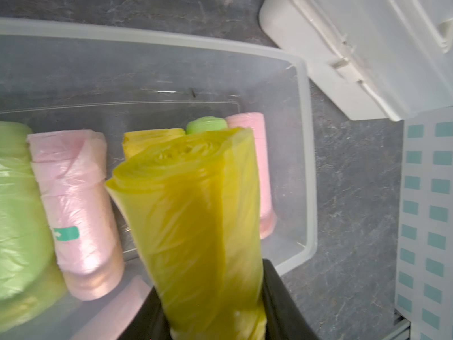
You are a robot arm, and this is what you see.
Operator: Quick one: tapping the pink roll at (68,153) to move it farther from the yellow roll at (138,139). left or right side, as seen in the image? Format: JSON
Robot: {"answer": "right"}
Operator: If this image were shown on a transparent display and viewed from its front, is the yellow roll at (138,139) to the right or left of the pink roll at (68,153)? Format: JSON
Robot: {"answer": "right"}
